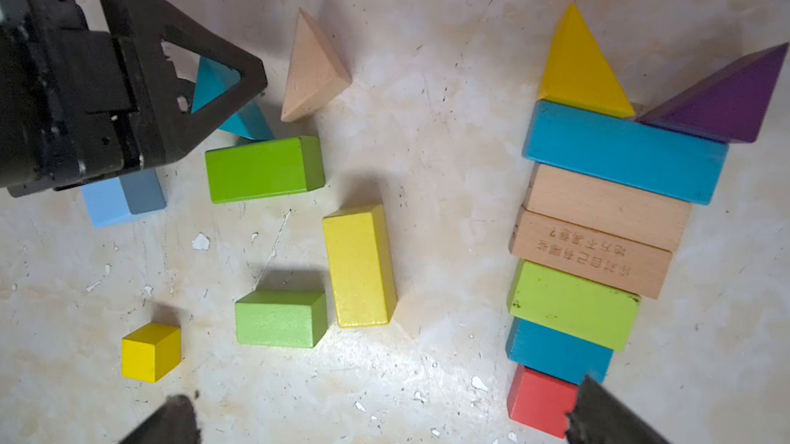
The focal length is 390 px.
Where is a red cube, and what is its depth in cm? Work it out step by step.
Position in the image: (539, 398)
Edges: (531, 427), (550, 376)
Size in the image = √((550 − 531)² + (427 − 376)²) = 54 px
Actual size ≈ 3.0 cm
Distance = focal length × actual size ÷ size in the image = 390 × 3.0 ÷ 54 = 21.7 cm
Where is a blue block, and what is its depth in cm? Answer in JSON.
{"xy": [662, 162], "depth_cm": 19.4}
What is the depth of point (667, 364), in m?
0.216
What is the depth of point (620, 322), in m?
0.204
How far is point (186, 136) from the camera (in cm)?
16.4
